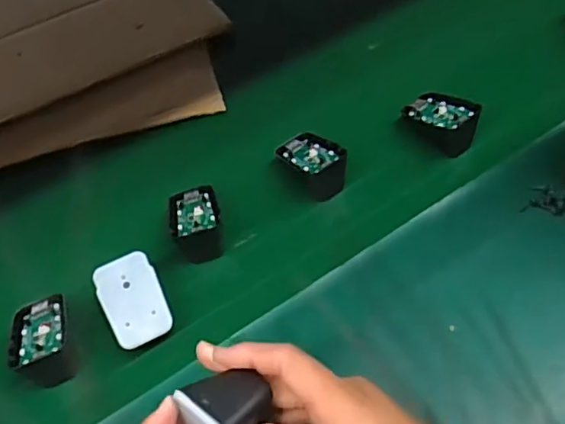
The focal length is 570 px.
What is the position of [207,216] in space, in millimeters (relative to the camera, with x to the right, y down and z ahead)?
(-64, 4, 481)

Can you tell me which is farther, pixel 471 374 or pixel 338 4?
pixel 338 4

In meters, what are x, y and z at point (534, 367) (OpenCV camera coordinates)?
(0.173, 0.107, 0.390)

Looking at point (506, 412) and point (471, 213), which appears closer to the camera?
point (506, 412)

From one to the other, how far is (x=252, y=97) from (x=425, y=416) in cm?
36.1

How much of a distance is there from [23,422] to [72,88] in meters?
0.35

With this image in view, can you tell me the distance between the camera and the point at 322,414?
28.4 cm

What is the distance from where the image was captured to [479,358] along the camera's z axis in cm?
39.8

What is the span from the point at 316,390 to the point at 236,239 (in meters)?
0.23

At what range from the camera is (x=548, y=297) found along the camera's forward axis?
425 millimetres

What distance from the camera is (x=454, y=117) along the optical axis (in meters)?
0.51

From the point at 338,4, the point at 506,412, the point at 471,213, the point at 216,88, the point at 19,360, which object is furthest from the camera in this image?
the point at 338,4

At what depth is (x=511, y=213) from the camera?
465 mm

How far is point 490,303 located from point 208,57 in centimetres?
40.4

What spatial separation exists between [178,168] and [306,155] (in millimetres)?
131

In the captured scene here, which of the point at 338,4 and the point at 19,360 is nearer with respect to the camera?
the point at 19,360

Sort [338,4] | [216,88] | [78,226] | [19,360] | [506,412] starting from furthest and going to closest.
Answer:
[338,4] > [216,88] > [78,226] > [19,360] > [506,412]

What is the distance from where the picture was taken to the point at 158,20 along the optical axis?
67.2cm

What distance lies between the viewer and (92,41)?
0.66 meters

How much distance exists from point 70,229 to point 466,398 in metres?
0.37

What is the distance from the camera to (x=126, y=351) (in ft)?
1.42

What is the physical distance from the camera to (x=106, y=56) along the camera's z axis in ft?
2.12

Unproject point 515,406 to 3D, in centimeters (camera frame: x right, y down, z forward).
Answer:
(15.4, 12.8, 37.3)
